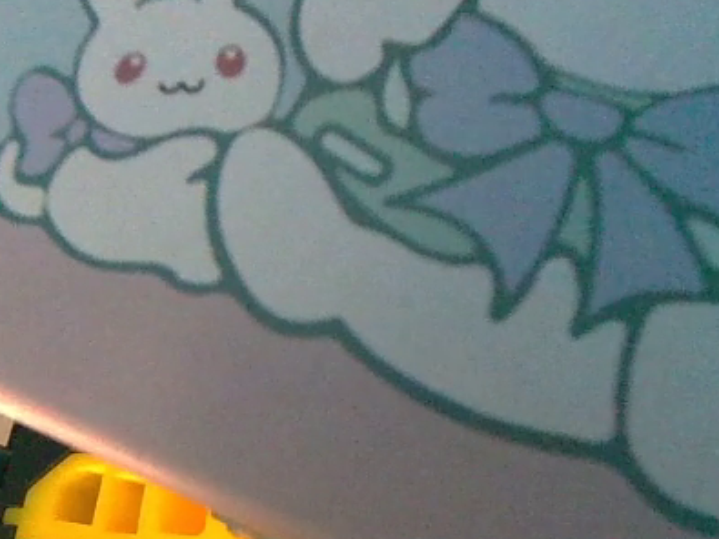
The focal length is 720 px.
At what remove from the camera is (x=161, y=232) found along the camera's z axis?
0.194 feet

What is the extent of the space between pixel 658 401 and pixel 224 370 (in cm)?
3.2

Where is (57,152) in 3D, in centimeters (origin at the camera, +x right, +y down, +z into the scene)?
(-2.6, -1.0, 6.1)

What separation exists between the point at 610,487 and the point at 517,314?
14mm

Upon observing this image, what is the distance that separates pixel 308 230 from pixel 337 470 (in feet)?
0.063

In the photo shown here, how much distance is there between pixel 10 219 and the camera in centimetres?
6.0

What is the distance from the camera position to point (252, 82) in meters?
0.061

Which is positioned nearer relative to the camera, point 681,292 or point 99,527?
point 681,292

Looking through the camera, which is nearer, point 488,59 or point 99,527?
point 488,59

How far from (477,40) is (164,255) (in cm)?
3.1

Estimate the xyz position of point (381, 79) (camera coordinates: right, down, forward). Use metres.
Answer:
(0.002, -0.015, 0.060)

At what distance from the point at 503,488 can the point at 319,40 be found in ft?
0.127

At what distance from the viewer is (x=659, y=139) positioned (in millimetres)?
56

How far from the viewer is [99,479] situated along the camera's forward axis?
13.8 cm

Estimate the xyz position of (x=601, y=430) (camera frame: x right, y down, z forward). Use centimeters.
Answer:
(1.8, 1.2, 5.3)

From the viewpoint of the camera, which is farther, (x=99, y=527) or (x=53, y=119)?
(x=99, y=527)

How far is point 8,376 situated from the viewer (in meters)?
0.057

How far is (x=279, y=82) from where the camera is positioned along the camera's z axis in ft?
0.200

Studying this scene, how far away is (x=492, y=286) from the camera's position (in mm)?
56

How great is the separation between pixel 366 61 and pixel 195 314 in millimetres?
25

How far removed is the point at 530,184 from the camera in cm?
5.7
